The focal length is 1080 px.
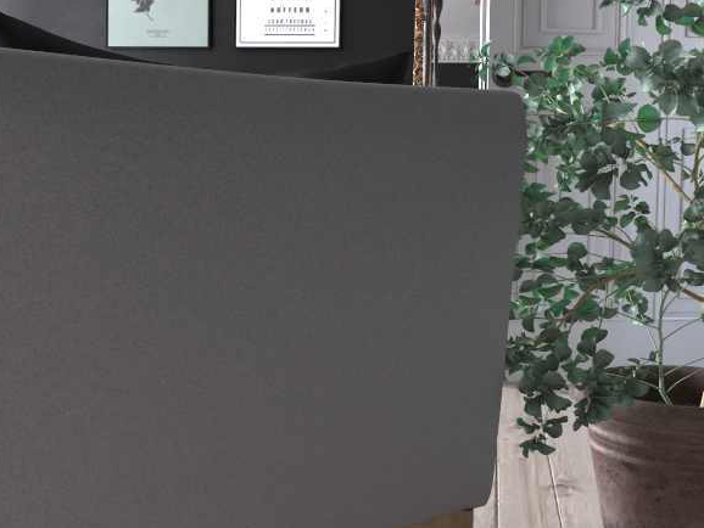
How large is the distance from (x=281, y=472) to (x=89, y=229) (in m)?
0.36

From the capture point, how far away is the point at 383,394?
1.23 m

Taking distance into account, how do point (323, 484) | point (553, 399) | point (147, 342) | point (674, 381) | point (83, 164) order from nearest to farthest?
point (83, 164) → point (147, 342) → point (323, 484) → point (553, 399) → point (674, 381)

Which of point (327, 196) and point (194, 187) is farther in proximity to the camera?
point (327, 196)

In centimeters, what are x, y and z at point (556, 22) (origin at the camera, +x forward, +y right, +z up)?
(342, 65, 77)

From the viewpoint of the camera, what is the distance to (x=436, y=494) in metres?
1.35

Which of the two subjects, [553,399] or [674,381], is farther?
[674,381]

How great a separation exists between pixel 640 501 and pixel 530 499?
59 cm

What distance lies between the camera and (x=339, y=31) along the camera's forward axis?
7.70 m

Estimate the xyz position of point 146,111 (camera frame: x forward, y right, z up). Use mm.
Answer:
(985, -188, 140)

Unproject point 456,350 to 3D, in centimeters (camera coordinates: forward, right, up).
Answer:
(131, 13, -10)

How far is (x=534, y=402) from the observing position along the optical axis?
144 centimetres

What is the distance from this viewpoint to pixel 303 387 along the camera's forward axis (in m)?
1.14

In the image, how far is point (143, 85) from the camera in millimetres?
989

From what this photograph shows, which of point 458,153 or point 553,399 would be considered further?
point 553,399

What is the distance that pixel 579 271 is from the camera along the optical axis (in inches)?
64.8

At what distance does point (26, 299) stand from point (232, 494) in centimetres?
31

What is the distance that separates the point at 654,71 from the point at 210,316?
565 mm

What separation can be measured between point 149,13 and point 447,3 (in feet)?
7.18

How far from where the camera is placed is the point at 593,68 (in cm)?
180

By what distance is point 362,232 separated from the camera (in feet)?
3.82

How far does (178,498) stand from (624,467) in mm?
912

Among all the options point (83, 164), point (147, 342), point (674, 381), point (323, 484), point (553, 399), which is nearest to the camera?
point (83, 164)
